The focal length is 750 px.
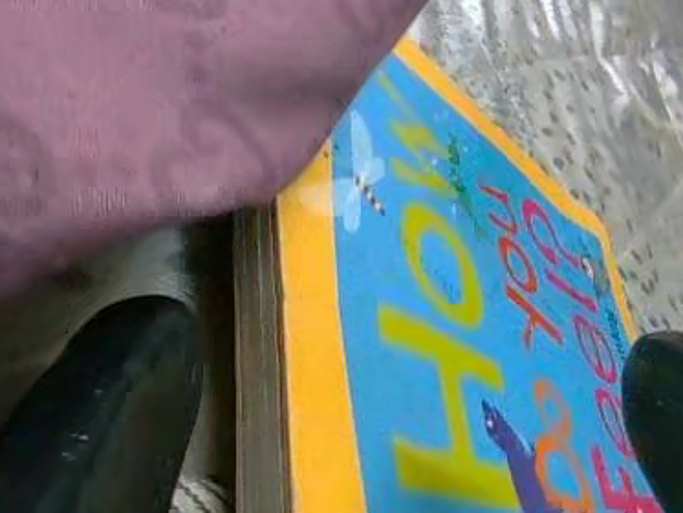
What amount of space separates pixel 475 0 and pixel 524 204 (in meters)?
0.110

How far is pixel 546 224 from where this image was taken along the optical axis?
221 mm

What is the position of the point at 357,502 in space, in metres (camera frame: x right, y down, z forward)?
(0.002, 0.035, 0.102)

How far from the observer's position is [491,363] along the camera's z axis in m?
0.152

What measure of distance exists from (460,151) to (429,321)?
68 mm

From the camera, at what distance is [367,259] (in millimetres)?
134

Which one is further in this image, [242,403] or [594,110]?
[594,110]

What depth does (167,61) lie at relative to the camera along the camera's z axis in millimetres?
80

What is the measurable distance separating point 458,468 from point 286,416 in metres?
0.040

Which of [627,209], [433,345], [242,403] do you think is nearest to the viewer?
[242,403]

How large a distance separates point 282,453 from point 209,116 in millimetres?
44

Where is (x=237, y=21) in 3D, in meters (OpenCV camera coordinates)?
(-0.012, -0.026, 0.085)

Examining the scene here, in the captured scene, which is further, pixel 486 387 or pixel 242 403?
pixel 486 387

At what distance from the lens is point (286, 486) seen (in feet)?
0.313

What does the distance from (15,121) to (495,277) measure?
12.6cm

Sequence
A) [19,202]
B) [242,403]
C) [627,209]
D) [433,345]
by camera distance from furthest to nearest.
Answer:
1. [627,209]
2. [433,345]
3. [242,403]
4. [19,202]

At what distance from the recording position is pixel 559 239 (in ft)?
0.735

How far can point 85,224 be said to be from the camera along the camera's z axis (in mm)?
71

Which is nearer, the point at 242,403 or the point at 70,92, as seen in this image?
the point at 70,92

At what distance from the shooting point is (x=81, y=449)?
0.065 meters

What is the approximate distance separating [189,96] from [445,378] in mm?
76

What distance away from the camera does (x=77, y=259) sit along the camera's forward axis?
0.241 ft

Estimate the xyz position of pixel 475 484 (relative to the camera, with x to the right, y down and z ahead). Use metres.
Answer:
(0.023, 0.040, 0.126)
